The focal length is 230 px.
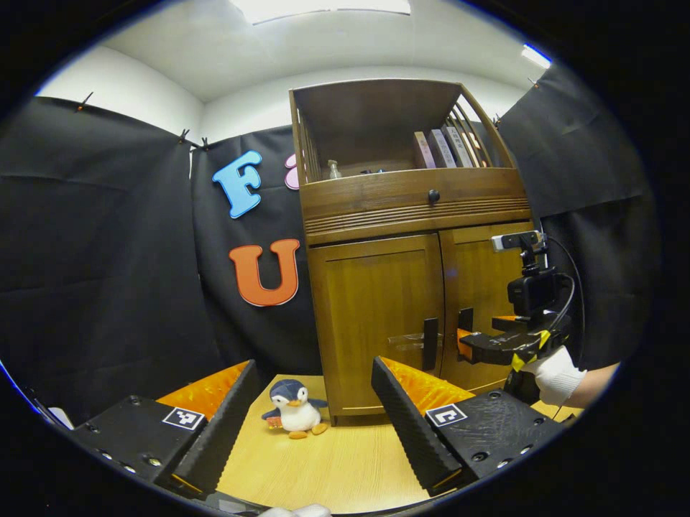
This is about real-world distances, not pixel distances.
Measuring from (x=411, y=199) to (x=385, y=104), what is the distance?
45.4 cm

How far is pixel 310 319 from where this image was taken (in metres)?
0.88

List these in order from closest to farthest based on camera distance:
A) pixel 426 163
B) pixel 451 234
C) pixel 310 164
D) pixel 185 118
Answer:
pixel 451 234, pixel 310 164, pixel 426 163, pixel 185 118

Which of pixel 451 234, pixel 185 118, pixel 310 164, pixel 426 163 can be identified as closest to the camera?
pixel 451 234

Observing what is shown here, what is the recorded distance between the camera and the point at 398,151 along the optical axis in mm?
800

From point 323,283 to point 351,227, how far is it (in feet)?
0.43

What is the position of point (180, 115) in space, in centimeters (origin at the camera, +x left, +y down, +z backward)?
(108.0, -113.9, -96.8)

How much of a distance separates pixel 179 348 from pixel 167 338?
0.07 meters

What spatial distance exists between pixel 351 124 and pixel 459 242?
1.953 ft

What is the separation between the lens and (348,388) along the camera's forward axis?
0.45 meters

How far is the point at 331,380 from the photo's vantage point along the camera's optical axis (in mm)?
454

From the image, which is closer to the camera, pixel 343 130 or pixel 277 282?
pixel 343 130

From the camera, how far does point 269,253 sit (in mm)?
888

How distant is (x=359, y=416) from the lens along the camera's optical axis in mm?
531

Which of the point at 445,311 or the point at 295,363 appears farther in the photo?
the point at 295,363

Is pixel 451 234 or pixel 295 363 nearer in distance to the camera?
pixel 451 234

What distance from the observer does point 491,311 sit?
0.43m

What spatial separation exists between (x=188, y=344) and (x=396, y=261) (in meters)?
0.82

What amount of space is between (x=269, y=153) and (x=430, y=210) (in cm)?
82.1

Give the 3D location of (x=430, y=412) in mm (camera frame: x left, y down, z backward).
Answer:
(-38, 71, -69)

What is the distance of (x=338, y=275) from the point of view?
1.441ft

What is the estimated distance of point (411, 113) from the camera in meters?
0.62

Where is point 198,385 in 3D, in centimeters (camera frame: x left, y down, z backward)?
(7.5, 7.7, -8.5)
